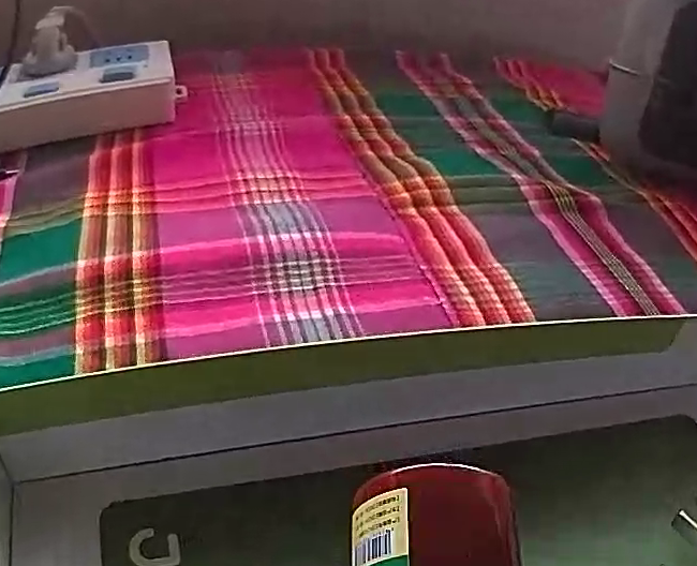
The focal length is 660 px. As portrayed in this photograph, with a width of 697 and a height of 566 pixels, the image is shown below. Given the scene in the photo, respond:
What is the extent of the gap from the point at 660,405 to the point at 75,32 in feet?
1.267

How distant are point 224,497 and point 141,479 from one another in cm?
2.4

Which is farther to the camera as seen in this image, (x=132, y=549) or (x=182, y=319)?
(x=182, y=319)

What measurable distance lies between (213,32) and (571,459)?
41.4 cm

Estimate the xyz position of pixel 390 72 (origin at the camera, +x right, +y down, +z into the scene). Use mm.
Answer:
(25, -145, 435)

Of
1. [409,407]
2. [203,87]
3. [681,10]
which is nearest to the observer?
[409,407]

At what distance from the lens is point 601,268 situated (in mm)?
272

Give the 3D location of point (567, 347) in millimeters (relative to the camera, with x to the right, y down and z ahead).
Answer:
(63, 18, 183)

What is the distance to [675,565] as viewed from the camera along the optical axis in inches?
6.14

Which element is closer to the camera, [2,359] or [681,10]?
[2,359]

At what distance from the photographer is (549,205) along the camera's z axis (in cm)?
30.8

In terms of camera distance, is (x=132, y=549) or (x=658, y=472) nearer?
(x=132, y=549)

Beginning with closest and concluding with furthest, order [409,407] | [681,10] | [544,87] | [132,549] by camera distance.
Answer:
[132,549] → [409,407] → [681,10] → [544,87]

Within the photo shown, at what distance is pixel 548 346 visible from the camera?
0.591 ft

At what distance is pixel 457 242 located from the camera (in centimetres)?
27.1

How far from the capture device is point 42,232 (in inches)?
10.00

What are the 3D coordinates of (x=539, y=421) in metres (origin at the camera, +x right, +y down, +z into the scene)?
(0.058, 0.041, 0.190)

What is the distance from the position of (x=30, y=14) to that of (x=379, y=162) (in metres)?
0.318

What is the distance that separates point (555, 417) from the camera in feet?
0.631

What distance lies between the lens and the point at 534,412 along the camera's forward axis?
19.1cm

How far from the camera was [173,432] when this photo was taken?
16.3 centimetres

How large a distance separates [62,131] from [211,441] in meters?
0.226

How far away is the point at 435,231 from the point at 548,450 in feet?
0.390
